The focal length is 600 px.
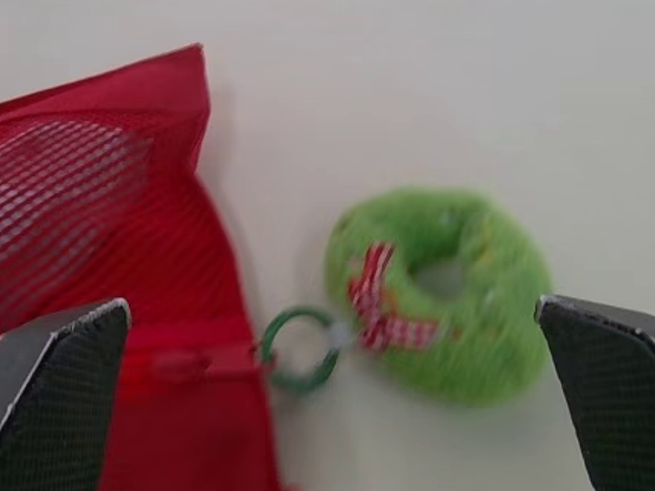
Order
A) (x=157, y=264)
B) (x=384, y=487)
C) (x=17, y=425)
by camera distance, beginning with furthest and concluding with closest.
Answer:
(x=157, y=264) > (x=384, y=487) > (x=17, y=425)

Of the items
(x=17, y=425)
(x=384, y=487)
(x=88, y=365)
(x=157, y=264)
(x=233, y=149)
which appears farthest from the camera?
(x=233, y=149)

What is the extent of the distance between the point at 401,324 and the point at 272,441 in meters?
0.046

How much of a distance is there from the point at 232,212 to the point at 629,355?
14.9 centimetres

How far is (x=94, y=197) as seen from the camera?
187mm

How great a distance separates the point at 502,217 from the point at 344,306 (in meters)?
0.056

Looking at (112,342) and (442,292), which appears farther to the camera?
(442,292)

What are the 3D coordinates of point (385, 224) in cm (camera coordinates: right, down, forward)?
(1.7, -0.6, 18.4)

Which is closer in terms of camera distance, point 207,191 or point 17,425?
point 17,425

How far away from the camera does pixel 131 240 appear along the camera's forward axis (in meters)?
0.182

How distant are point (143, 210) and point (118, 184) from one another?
0.043 ft

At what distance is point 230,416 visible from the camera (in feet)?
0.486

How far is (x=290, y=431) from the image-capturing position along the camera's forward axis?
148mm

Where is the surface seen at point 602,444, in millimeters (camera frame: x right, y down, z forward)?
(39, 28, 86)

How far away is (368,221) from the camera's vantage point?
0.604ft

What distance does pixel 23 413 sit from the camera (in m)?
0.060

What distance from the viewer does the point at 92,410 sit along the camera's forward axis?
7.8 centimetres

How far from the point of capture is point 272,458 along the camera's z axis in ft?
0.468

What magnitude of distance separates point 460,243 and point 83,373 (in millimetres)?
130

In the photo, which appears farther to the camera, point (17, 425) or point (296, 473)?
point (296, 473)

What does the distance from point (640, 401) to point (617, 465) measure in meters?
0.011

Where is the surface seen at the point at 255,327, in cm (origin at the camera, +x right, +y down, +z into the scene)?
(-2.1, 2.4, 17.1)

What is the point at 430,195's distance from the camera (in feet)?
0.630
